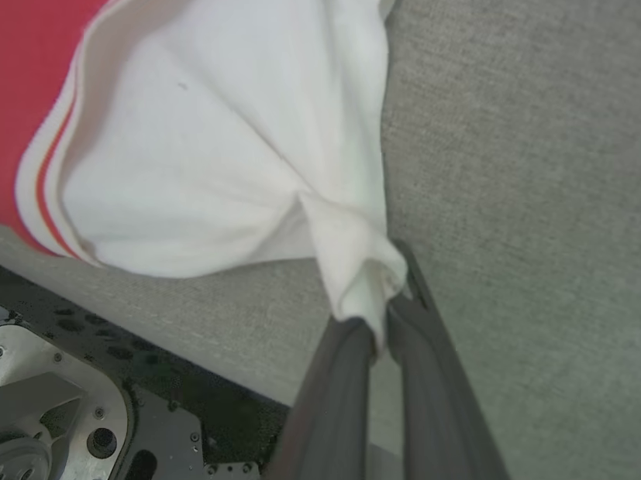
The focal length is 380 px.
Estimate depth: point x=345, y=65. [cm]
11.1cm.
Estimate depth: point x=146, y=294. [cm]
16.3cm.
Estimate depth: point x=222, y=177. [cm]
12.3cm.
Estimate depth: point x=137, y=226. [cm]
13.7cm.
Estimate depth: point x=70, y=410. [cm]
38.2cm.
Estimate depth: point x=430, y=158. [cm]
10.8cm.
